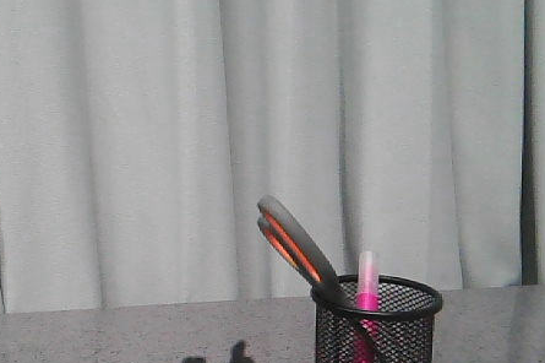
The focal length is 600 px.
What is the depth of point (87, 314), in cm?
65.8
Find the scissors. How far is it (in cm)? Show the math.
Pixel: (278, 225)
Opposite edges: (258, 203), (347, 303)
Size in the image = sqrt((347 - 258)^2 + (303 - 203)^2) = 134 px
True size ≈ 8.9 cm
Depth = focal length * true size / size in the image = 600 * 8.9 / 134 = 39.9 cm
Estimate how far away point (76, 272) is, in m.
0.670
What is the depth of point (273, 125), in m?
0.680
